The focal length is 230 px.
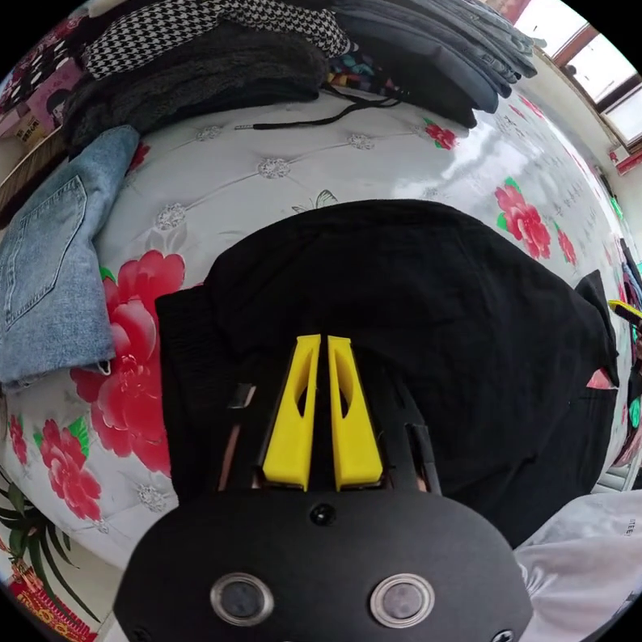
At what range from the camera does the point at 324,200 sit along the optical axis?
0.740ft

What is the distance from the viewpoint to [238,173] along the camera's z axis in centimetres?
21.9

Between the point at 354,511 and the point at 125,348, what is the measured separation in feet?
0.784

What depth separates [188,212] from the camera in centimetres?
20.3

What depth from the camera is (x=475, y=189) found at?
0.269 metres

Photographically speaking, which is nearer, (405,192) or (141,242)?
(141,242)

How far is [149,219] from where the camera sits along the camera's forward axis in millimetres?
197

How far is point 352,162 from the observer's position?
0.242 metres

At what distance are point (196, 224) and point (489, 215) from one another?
383 millimetres

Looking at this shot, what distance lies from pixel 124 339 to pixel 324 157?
297 mm

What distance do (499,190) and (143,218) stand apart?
1.710 feet

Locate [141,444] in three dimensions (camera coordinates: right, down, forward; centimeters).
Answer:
(-17.8, 11.7, 16.1)

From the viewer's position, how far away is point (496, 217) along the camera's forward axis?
26.3 cm

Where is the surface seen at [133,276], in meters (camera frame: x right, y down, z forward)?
(-0.192, -0.049, 0.185)

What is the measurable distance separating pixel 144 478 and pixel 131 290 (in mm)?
191

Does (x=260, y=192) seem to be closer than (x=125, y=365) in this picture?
No

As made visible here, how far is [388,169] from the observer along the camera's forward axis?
248mm

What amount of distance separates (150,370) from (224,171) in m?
0.225

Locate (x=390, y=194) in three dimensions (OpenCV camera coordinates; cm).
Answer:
(8.0, -15.0, 23.9)

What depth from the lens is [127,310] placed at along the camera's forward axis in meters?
0.179

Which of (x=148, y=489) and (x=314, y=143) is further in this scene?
(x=314, y=143)
